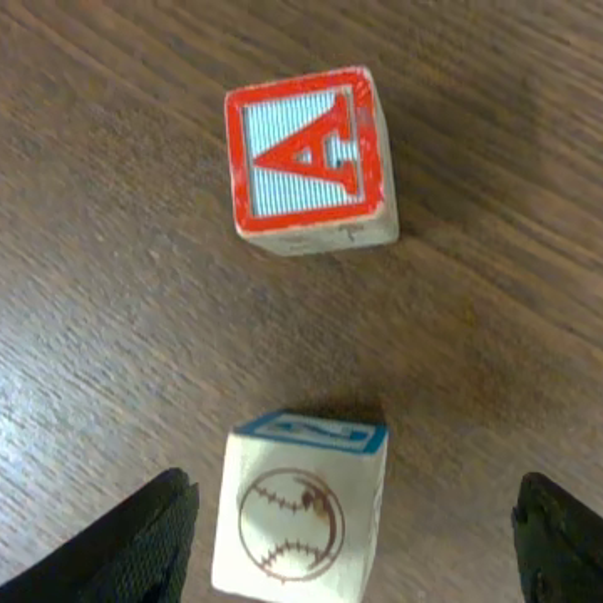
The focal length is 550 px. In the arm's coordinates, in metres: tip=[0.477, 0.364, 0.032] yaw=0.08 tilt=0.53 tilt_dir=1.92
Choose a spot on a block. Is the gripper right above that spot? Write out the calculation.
Block: at (302, 463)
Spot straight below the gripper: (357, 487)
Gap right in the picture ~ -0.011 m
Gap up in the picture ~ 0.005 m
Picture right, in the arm's axes = (cos(yaw), sin(yaw)) = (cos(0.08), sin(0.08)) = (0.997, 0.080)
Picture up, in the arm's axes = (-sin(yaw), cos(yaw)) = (-0.080, 0.997)
Move = gap right * picture right + gap up * picture up = -0.011 * (0.997, 0.080) + 0.005 * (-0.080, 0.997) = (-0.011, 0.004) m
Goal = tip + move = (0.477, 0.364) + (-0.011, 0.004) = (0.466, 0.368) m
Distance to move = sqrt((-0.011)**2 + 0.004**2) = 0.012 m
Lined up (within 0.02 m)? 0.012 < 0.02, so yes
